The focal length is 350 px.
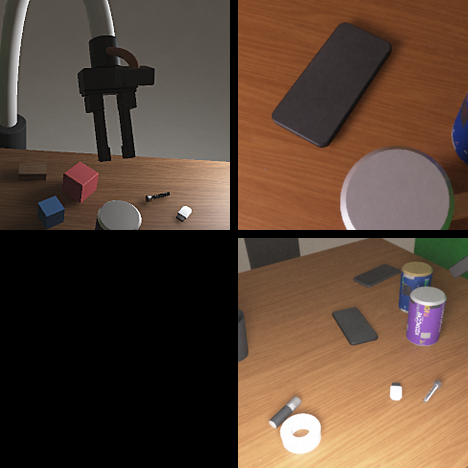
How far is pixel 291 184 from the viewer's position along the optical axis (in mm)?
342

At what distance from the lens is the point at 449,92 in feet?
1.213

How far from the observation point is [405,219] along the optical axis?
0.211 m

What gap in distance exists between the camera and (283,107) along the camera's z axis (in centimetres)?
37.0

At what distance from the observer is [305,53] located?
40.7 centimetres

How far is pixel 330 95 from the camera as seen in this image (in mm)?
372
